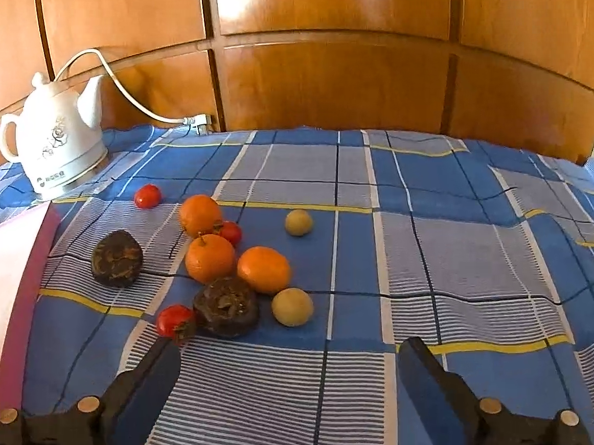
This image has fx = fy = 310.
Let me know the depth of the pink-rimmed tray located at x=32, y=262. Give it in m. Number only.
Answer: 0.234
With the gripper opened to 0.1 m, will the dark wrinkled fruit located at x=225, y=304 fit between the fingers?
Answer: yes
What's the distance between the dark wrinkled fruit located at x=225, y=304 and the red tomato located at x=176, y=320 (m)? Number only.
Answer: 0.035
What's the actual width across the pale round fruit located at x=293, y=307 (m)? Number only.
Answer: 0.029
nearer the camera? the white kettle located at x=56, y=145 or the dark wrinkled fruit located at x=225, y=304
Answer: dark wrinkled fruit
